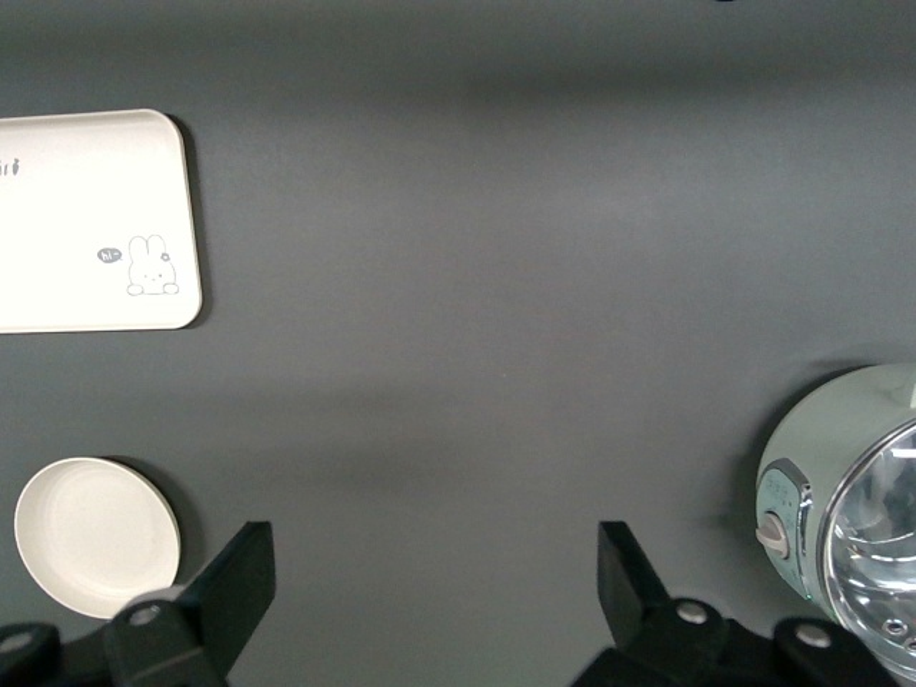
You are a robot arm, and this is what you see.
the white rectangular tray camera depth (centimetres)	58.4
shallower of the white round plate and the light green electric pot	light green electric pot
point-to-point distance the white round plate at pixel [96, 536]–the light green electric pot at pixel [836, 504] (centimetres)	76.6
